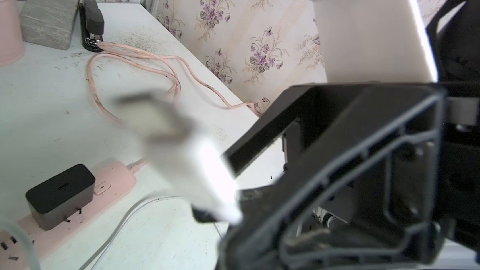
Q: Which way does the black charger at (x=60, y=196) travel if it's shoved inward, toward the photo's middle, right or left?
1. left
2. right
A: 2
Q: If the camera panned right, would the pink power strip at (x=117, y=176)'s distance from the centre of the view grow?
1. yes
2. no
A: 1
